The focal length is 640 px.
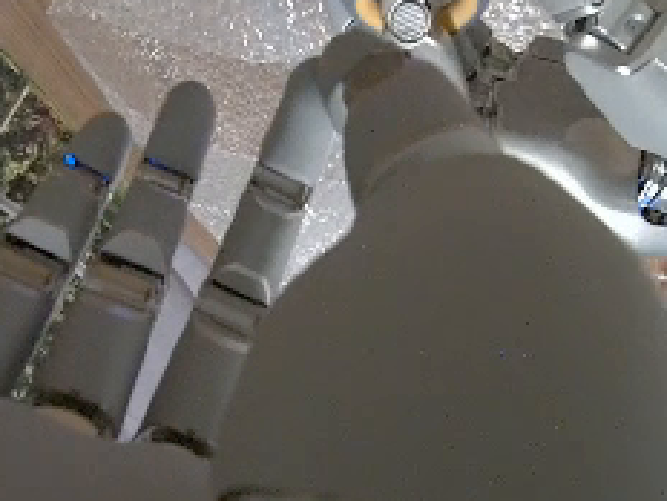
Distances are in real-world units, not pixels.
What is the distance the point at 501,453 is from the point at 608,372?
0.012 meters

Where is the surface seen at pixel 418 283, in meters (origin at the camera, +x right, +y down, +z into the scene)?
(0.008, 0.003, 0.062)

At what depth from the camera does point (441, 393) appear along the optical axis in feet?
0.177

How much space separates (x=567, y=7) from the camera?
18.5 cm

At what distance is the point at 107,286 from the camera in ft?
0.384

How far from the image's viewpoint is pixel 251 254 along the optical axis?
0.455ft

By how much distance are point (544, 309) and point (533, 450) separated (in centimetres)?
1.3

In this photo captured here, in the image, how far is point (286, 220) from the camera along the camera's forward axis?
143 millimetres

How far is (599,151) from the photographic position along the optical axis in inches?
9.03

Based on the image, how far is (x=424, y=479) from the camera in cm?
4.9

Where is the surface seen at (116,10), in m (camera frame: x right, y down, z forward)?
(-0.140, -0.140, 0.403)

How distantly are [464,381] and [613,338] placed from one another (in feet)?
0.047

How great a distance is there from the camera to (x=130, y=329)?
4.53 inches

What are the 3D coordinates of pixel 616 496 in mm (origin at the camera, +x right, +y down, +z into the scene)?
(21, 17, 50)

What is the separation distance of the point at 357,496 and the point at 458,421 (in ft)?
0.033

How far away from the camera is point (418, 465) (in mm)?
50
